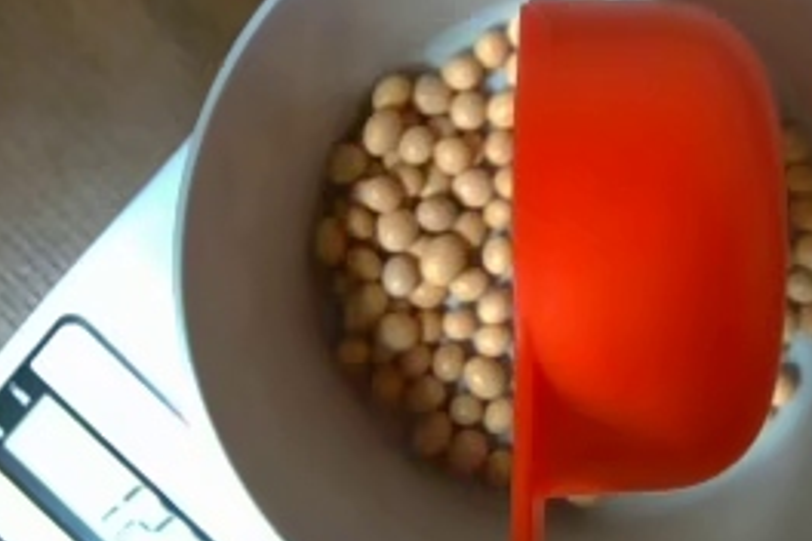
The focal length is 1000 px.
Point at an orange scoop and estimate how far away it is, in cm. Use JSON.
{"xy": [647, 121], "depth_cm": 10.4}
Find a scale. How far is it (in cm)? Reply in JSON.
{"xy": [78, 481], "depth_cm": 21.4}
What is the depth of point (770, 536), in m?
0.163
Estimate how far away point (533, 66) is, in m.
0.107
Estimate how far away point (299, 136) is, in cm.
15.9
